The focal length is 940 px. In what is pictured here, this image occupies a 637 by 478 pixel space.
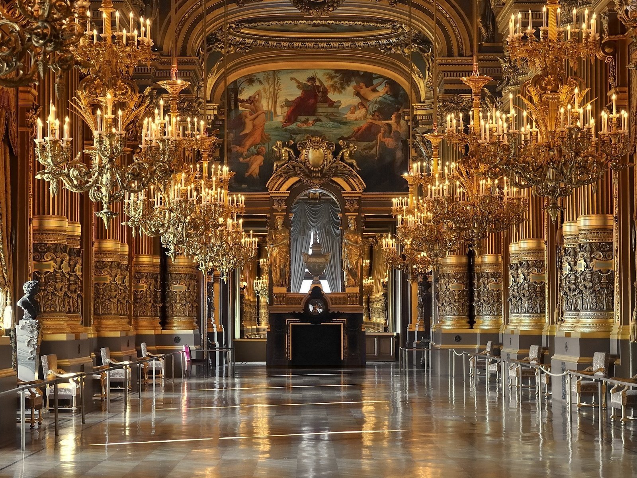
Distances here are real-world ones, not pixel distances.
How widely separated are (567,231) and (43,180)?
9441mm

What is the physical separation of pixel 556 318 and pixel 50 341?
412 inches

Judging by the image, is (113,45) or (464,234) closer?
(113,45)

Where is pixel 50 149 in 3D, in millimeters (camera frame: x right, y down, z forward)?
(-3131, -1050, 11047)

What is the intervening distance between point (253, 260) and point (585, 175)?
3252cm

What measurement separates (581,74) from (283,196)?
20.4m

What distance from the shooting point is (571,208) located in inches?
685

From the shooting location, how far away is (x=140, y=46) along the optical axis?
11.5 m

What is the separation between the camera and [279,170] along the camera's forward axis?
1431 inches

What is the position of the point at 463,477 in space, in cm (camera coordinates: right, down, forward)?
(144, 238, 942)

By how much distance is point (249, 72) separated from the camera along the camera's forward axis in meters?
34.5

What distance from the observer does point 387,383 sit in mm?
23797

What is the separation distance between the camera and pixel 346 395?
19.8 metres

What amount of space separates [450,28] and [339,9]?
3.94 m

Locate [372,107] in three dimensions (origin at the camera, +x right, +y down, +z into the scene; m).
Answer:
(2.12, -5.14, 36.88)

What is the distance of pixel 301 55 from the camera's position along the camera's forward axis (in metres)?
33.4

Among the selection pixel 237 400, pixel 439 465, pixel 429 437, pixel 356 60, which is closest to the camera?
pixel 439 465

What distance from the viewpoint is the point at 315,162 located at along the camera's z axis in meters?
36.1

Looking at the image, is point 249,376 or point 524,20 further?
point 249,376

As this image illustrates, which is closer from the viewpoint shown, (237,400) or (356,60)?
(237,400)

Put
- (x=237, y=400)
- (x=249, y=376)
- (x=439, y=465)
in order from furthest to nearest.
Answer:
(x=249, y=376)
(x=237, y=400)
(x=439, y=465)

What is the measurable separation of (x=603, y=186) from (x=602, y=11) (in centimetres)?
303

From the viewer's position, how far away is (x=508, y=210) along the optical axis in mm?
16406
